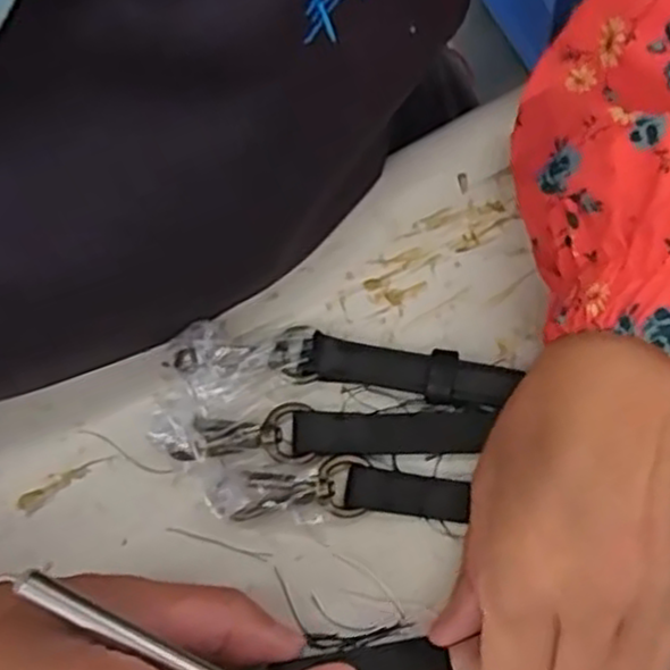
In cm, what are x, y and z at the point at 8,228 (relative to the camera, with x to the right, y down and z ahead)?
(-8.6, -2.7, 23.9)

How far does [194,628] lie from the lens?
10.19 inches

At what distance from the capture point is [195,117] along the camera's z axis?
23.6 cm

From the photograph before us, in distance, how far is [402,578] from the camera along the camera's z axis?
0.290 metres

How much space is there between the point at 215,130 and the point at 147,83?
2.2cm

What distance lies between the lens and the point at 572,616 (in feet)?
0.722

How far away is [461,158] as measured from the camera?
1.097 ft

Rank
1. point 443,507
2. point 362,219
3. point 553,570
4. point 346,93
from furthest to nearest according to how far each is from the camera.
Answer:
1. point 362,219
2. point 443,507
3. point 346,93
4. point 553,570

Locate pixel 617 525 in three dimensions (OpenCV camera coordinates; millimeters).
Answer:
(81, 55, 223)

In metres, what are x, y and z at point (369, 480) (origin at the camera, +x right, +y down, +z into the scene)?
(0.013, 0.055, 0.300)

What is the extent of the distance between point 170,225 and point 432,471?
5.01 inches

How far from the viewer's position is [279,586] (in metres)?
0.297

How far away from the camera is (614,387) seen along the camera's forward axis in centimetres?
23.1

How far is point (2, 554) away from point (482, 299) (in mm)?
205

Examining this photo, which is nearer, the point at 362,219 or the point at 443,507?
the point at 443,507

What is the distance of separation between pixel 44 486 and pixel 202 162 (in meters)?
0.148

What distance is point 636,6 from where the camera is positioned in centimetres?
27.1

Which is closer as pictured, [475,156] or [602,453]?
[602,453]

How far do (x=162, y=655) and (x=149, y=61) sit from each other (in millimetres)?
159

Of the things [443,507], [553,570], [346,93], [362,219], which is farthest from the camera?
[362,219]

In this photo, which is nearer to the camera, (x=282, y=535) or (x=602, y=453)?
(x=602, y=453)

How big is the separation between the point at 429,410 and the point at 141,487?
113 millimetres

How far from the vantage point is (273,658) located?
0.262 meters
